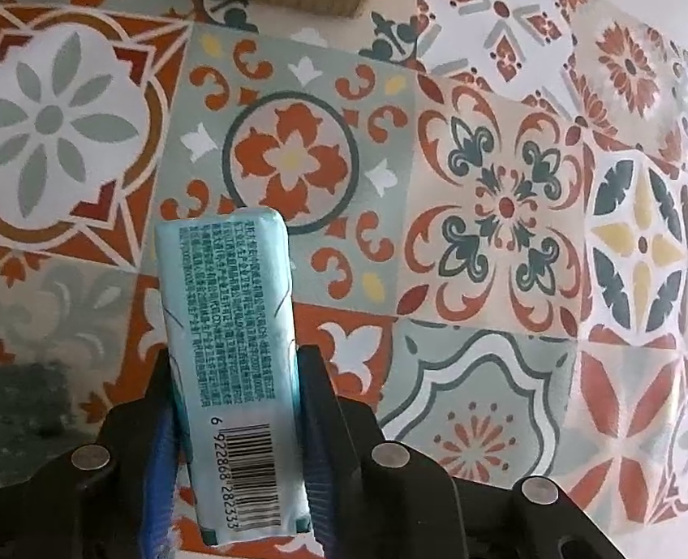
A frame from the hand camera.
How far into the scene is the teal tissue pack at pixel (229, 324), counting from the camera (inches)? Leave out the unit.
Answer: 3.7
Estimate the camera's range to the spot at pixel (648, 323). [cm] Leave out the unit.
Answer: 22.5
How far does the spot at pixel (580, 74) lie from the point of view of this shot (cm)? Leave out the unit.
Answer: 22.2
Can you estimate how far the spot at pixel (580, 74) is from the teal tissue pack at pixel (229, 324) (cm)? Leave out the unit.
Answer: 22.4
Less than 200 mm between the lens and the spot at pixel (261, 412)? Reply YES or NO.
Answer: YES
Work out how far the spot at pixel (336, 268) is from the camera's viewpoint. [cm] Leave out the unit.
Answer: 18.0
